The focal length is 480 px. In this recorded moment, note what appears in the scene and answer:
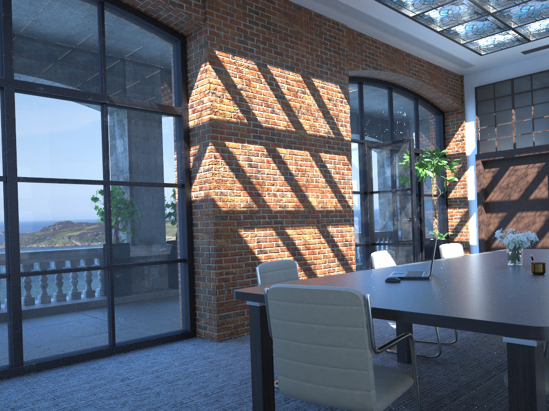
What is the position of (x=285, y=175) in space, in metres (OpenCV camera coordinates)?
(0.13, -0.60, 5.76)

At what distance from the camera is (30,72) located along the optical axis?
4.25 meters

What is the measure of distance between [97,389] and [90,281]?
1265 millimetres

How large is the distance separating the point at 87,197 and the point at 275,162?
215cm

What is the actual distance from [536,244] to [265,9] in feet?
20.3

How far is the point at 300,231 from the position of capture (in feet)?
19.4

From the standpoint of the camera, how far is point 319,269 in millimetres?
6143

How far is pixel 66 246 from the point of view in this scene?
174 inches

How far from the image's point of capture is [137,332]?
4.89 metres

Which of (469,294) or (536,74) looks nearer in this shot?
(469,294)

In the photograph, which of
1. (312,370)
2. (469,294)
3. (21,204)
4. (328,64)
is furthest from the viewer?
(328,64)

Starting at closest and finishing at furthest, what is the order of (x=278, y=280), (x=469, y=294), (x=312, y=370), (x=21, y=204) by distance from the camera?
(x=312, y=370) → (x=469, y=294) → (x=278, y=280) → (x=21, y=204)

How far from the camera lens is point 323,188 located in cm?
623

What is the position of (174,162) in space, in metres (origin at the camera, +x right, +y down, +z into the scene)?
(-1.11, -0.69, 5.26)

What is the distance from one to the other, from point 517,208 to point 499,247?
2.58 ft

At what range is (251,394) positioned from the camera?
11.2 feet

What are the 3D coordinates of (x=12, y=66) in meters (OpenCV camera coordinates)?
(-2.26, -1.37, 4.10)

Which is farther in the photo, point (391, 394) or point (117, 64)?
point (117, 64)

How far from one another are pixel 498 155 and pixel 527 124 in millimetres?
694

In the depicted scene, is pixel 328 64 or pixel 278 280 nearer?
pixel 278 280

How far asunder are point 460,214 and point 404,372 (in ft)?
24.3

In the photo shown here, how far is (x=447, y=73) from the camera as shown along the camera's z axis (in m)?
8.80

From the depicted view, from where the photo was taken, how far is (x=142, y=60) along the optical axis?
502 cm
